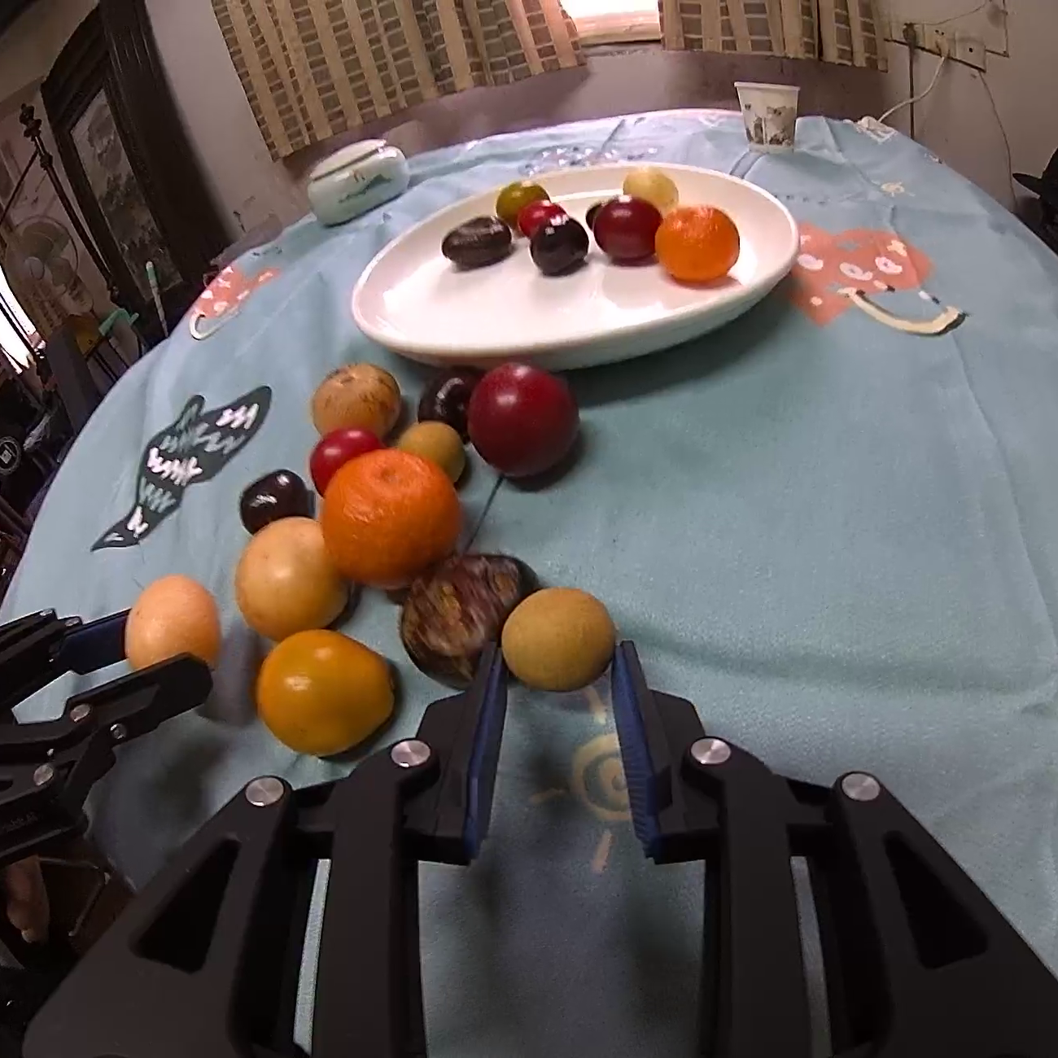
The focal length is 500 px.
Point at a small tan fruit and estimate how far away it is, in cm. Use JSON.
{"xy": [559, 640], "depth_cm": 11.0}
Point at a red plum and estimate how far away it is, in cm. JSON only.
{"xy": [522, 420], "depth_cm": 16.5}
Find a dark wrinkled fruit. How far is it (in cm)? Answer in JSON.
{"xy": [460, 615], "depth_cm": 13.4}
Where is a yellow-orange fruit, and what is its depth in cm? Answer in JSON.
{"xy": [323, 690], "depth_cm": 12.1}
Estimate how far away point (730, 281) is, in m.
0.226
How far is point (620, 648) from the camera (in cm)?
11.4
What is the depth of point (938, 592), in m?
0.124
